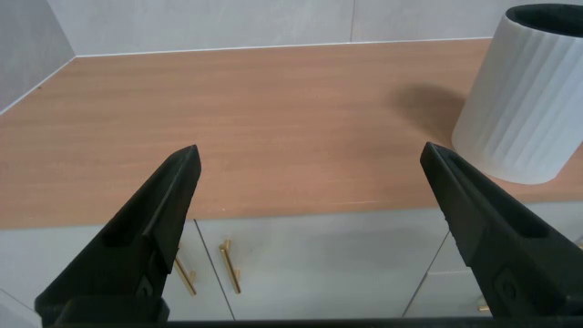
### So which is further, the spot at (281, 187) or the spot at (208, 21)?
the spot at (208, 21)

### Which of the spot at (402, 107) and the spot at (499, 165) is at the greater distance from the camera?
the spot at (402, 107)

